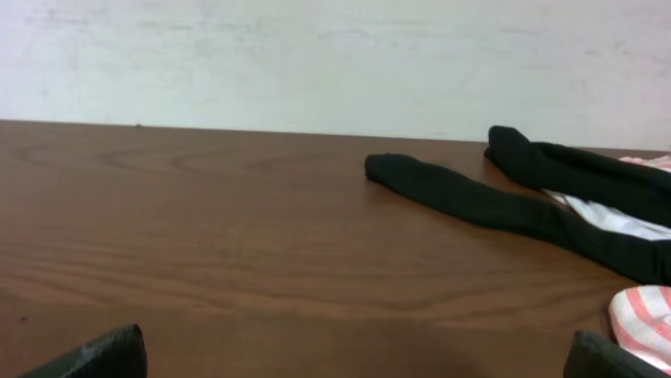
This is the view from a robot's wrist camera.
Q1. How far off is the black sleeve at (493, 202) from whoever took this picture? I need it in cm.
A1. 43.1 centimeters

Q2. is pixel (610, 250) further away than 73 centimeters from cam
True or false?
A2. false

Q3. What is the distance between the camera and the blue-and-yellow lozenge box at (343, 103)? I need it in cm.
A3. I don't see the blue-and-yellow lozenge box anywhere in the frame.

